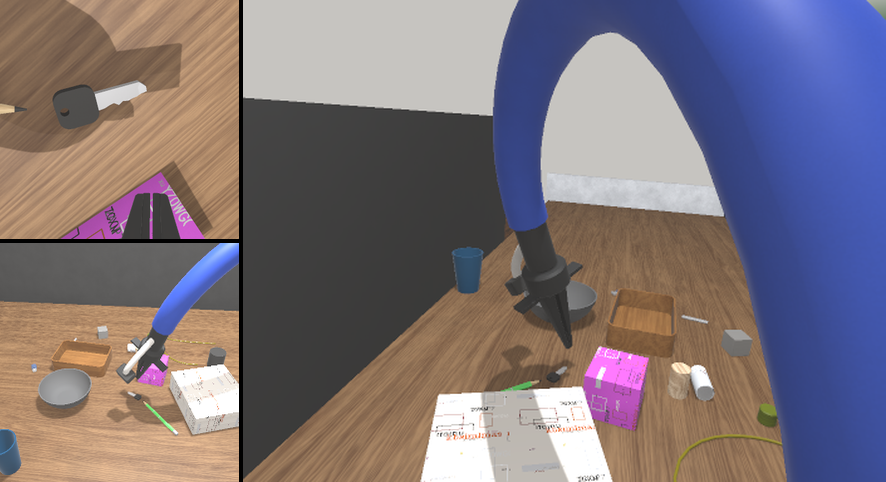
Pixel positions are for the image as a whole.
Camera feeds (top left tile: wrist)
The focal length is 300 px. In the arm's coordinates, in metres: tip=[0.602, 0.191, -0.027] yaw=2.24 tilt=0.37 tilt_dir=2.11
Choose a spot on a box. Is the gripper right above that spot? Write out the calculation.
Box: at (104, 235)
Going straight down, the gripper lands at: (111, 126)
Gap right in the image ≈ -0.011 m
Gap up in the image ≈ -0.054 m
Image right, in the arm's axes = (cos(yaw), sin(yaw)) = (cos(2.24), sin(2.24)) = (-0.620, 0.784)
Image up, in the arm's axes = (-sin(yaw), cos(yaw)) = (-0.784, -0.620)
Move = gap right × image right + gap up × image up = -0.011 × (-0.620, 0.784) + (-0.054) × (-0.784, -0.620) = (0.049, 0.025) m
Target = tip + move = (0.602, 0.191) + (0.049, 0.025) = (0.651, 0.216) m
Length of the move = √(0.049² + 0.025²) = 0.055 m
Lined up (within 0.02 m)? 0.055 ≥ 0.02, so no
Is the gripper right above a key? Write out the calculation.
Key: at (91, 102)
Going straight down, the gripper lands at: (111, 126)
Gap right in the image ≈ -0.009 m
Gap up in the image ≈ 0.016 m
Image right, in the arm's axes = (cos(yaw), sin(yaw)) = (cos(2.24), sin(2.24)) = (-0.620, 0.784)
Image up, in the arm's axes = (-sin(yaw), cos(yaw)) = (-0.784, -0.620)
Move = gap right × image right + gap up × image up = -0.009 × (-0.620, 0.784) + 0.016 × (-0.784, -0.620) = (-0.007, -0.017) m
Target = tip + move = (0.602, 0.191) + (-0.007, -0.017) = (0.595, 0.174) m
Length of the move = √((-0.007)² + (-0.017)²) = 0.018 m
Lined up (within 0.02 m)? 0.018 < 0.02, so yes
